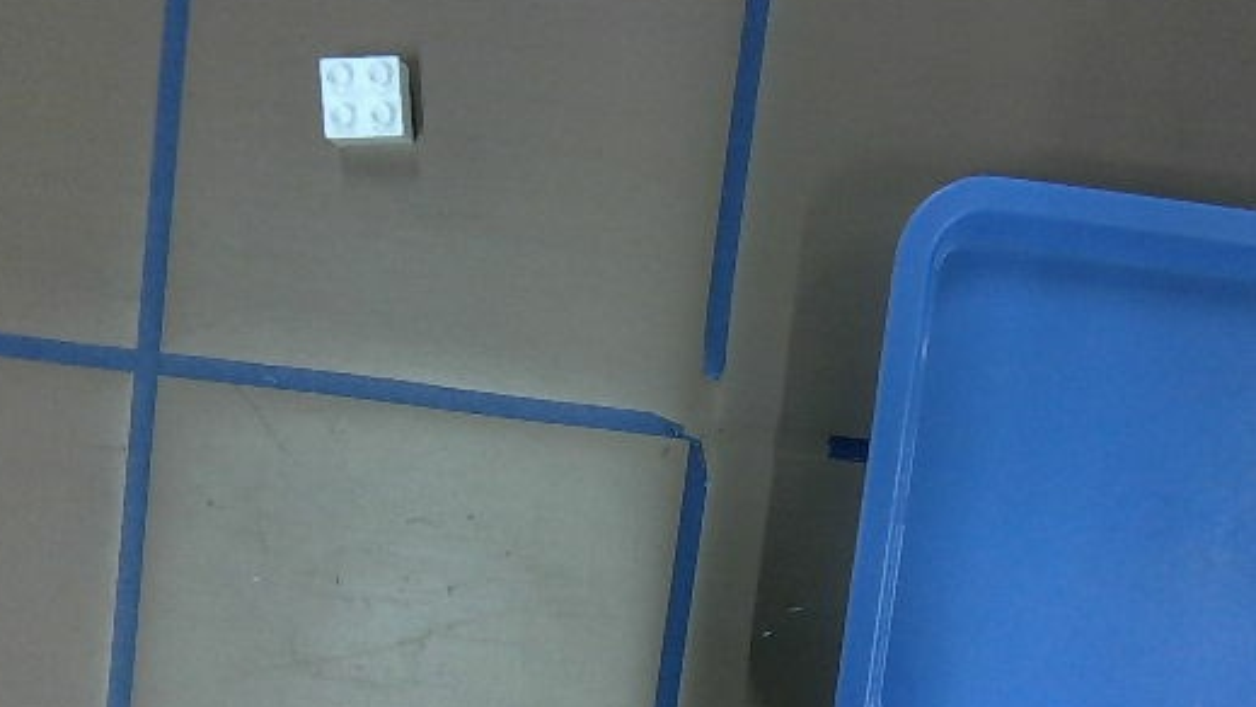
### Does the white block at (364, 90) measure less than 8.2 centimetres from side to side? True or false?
true

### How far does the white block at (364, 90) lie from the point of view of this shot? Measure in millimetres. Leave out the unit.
464

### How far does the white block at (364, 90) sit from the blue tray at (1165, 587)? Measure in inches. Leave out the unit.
16.1

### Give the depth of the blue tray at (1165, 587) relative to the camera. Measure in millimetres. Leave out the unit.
505

